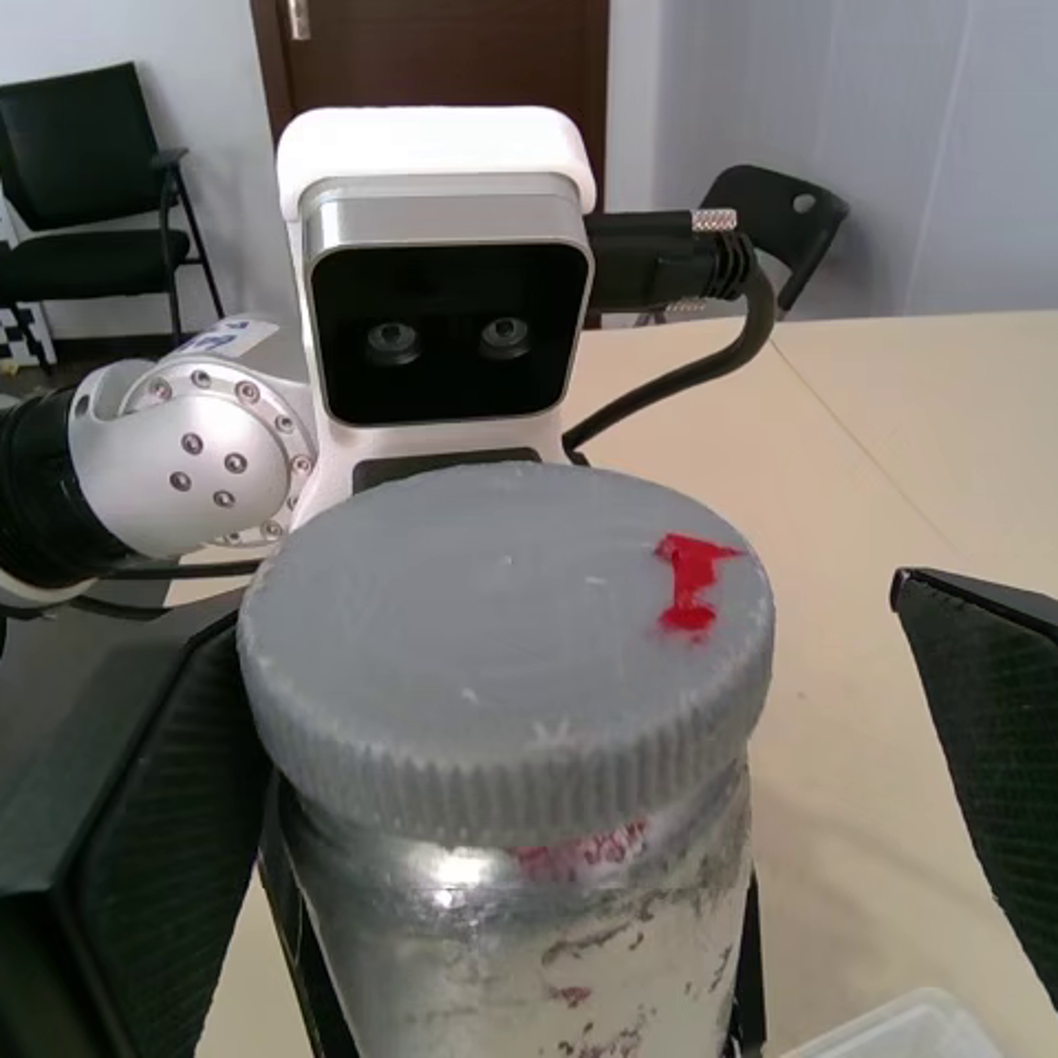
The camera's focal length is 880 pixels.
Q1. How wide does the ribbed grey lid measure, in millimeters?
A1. roughly 44 mm

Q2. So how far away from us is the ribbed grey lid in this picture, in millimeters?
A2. roughly 69 mm

